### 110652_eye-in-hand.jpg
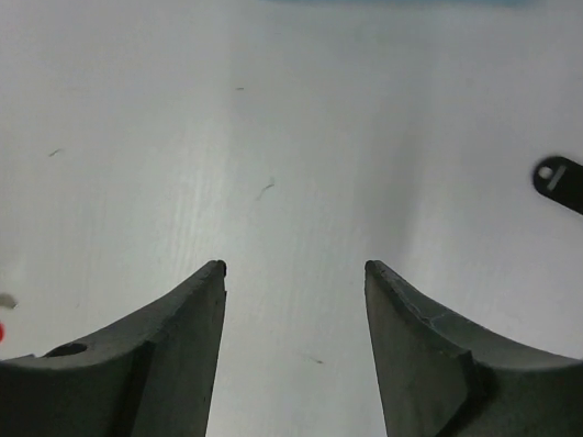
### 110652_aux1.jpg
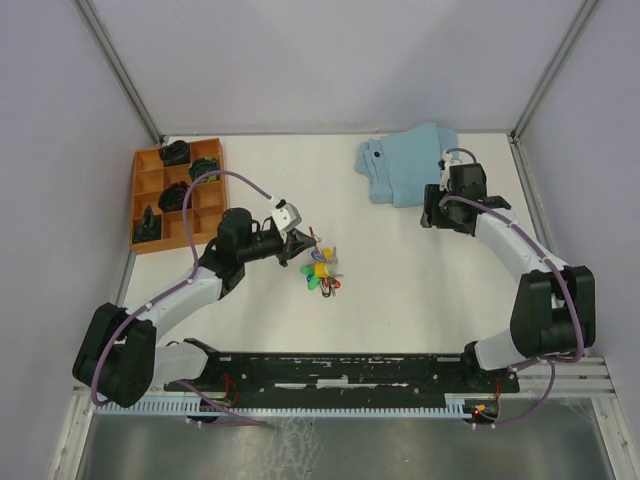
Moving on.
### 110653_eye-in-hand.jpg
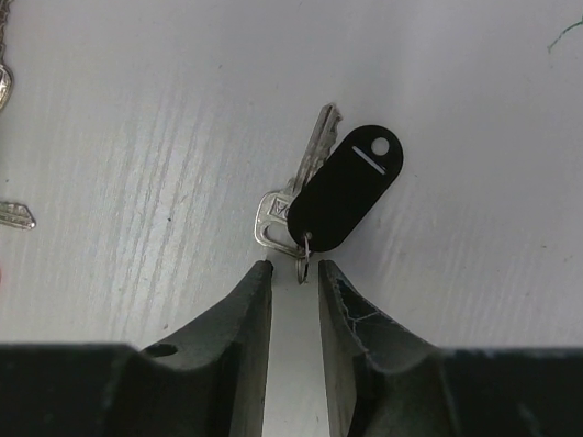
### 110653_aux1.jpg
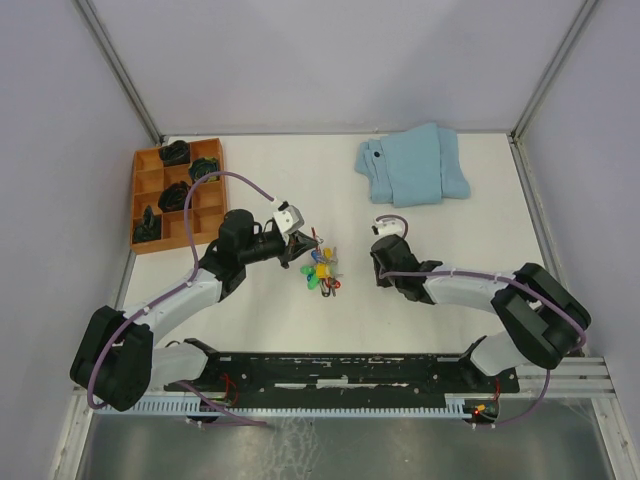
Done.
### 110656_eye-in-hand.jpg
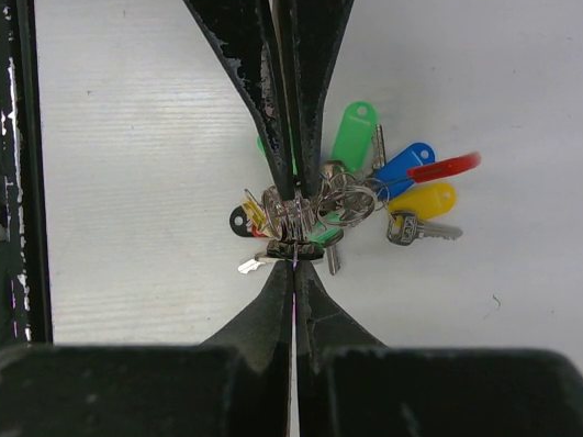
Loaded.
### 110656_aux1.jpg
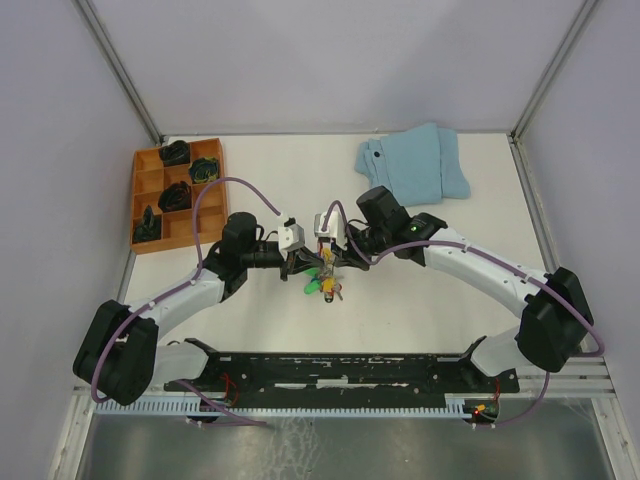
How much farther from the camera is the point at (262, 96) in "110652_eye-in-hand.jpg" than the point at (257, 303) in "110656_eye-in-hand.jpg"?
0.138 meters
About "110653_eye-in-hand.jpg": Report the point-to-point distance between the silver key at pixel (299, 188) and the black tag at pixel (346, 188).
0.016 meters
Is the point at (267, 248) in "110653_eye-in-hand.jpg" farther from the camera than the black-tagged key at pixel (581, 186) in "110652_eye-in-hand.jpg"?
No
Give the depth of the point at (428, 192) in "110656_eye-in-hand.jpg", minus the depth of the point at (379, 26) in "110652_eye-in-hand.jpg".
0.063 meters
